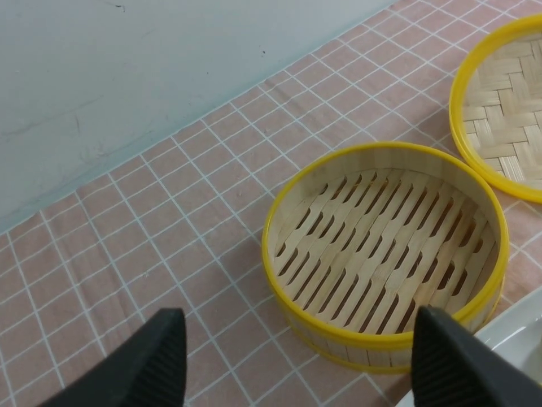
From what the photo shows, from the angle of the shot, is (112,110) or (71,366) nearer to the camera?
(71,366)

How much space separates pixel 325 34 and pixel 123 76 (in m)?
0.308

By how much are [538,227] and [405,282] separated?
15.4 cm

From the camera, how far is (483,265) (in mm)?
461

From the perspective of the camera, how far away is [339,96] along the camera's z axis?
2.261 feet

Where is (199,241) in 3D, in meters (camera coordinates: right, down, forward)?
(-0.082, 0.044, 0.587)

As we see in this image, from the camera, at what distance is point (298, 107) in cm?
69.3

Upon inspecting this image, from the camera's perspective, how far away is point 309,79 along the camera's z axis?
2.378ft

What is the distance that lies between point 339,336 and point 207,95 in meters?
0.432

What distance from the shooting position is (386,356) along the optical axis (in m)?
0.420

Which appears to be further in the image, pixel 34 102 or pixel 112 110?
pixel 112 110

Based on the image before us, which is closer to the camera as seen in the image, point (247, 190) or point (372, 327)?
point (372, 327)

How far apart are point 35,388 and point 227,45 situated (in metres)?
0.472

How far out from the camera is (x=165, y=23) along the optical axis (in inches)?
24.83

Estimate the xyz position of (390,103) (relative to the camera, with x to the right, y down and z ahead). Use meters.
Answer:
(0.155, -0.130, 0.660)

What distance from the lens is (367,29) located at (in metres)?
0.768

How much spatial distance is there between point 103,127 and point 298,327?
0.386m

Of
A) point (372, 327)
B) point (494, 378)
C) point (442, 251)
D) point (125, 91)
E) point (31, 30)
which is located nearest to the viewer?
point (494, 378)

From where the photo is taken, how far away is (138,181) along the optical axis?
0.671m

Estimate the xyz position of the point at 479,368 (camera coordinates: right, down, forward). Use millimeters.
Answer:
(35, 28, 85)

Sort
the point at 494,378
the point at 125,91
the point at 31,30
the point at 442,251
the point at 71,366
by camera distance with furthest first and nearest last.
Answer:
the point at 125,91
the point at 31,30
the point at 71,366
the point at 442,251
the point at 494,378

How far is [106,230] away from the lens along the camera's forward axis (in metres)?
0.629

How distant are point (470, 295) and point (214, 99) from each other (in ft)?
1.476
